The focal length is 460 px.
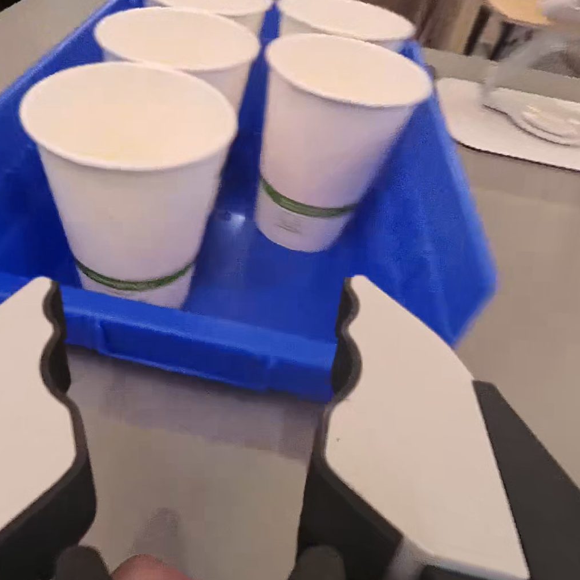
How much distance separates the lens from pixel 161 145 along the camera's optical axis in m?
0.177

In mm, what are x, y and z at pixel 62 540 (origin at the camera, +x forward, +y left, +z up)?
(64, 35, -39)

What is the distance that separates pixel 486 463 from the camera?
77 millimetres

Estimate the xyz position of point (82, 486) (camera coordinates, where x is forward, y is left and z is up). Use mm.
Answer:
(67, 33, -31)

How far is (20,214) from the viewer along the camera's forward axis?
21.3 centimetres

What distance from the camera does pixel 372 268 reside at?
28.7 centimetres

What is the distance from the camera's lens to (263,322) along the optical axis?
27.2cm

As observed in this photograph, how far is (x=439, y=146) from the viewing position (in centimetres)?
25.2

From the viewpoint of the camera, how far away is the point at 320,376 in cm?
20.4

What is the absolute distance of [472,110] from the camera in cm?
54.7

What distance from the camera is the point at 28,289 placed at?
0.104 m

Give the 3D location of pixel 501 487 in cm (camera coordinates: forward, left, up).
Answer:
(7.4, -3.0, -3.0)
